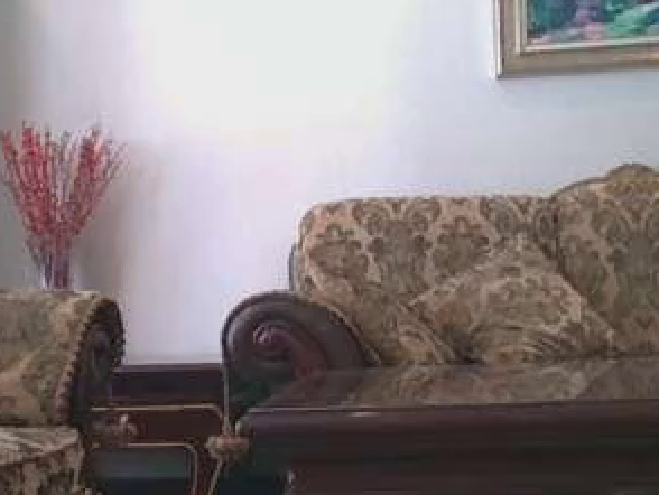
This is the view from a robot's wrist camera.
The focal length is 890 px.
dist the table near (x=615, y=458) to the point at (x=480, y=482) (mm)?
119
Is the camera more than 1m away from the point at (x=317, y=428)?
no
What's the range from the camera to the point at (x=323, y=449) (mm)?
791
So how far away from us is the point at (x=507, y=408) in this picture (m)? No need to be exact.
0.78
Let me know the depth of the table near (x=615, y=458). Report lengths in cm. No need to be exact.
79
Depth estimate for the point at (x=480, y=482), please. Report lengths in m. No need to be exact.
0.80
